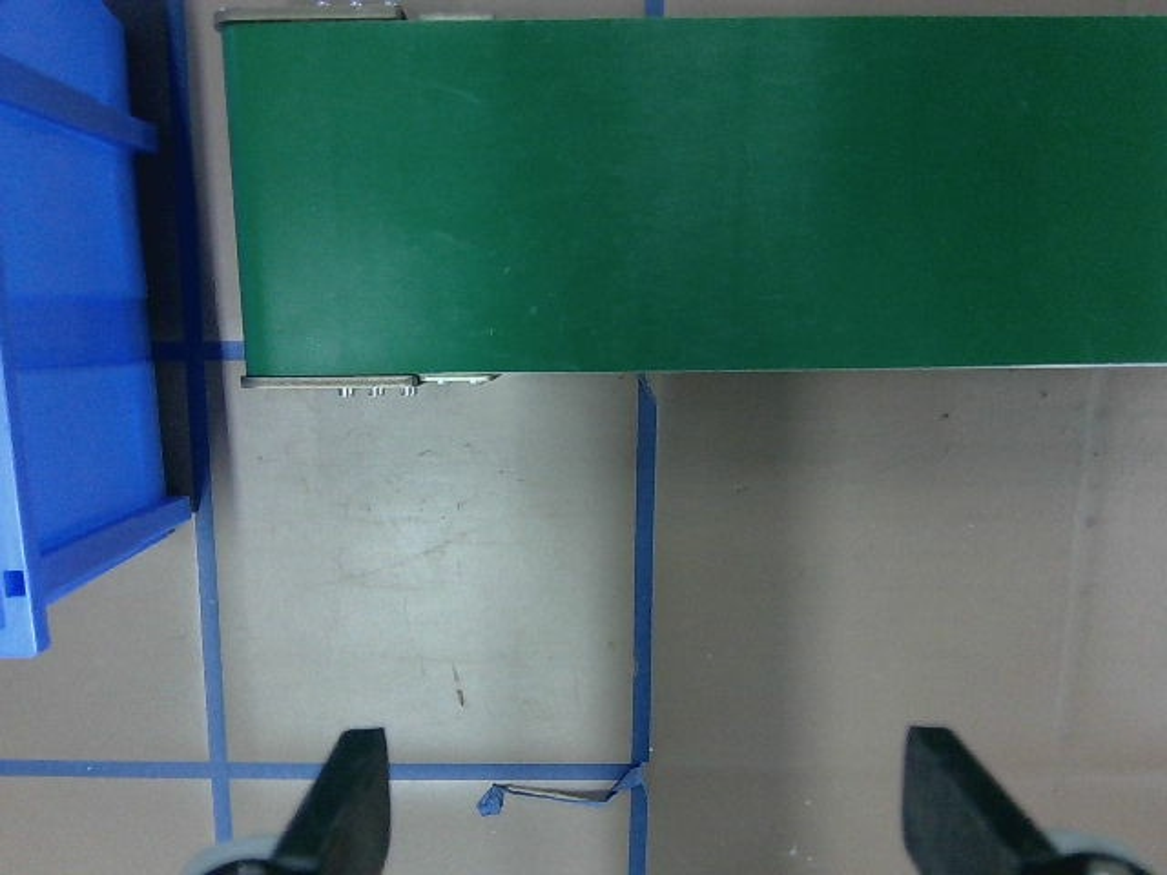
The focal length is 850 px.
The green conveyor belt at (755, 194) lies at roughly thirty-seven centimetres from the camera.
